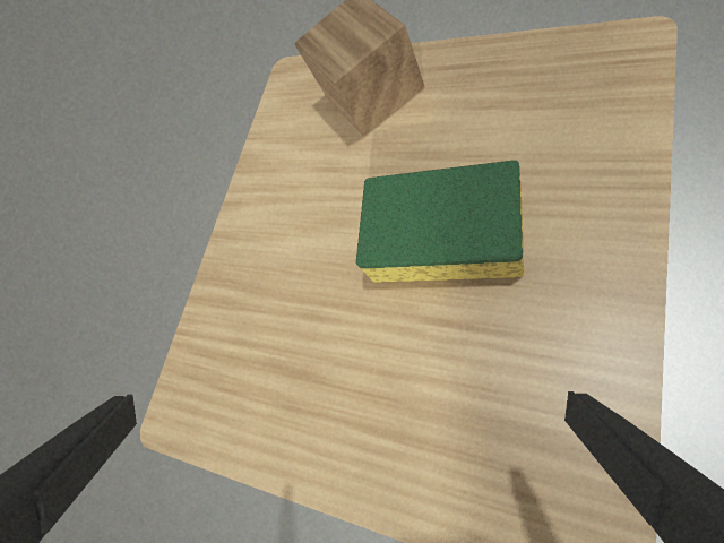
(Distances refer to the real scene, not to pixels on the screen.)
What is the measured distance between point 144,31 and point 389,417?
1.555 ft

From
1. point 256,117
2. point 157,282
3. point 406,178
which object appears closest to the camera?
point 406,178

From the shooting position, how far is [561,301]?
230 mm

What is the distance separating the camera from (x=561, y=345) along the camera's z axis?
22.2 centimetres

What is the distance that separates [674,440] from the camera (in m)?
0.193

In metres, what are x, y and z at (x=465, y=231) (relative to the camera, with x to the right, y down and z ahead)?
(0.053, -0.021, 0.231)

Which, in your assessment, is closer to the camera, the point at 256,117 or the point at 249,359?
the point at 249,359

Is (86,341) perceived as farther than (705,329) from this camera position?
Yes

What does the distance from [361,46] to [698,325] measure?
0.757 ft

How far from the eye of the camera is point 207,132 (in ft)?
1.239

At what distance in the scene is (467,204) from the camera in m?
0.236

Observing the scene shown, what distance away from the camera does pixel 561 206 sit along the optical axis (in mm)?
247

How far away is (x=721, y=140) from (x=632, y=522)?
190mm

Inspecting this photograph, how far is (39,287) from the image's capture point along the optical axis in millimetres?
382

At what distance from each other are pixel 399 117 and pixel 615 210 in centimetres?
15.0

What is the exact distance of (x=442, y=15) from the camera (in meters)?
0.331

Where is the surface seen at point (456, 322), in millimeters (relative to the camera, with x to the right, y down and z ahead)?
(51, 28, 245)
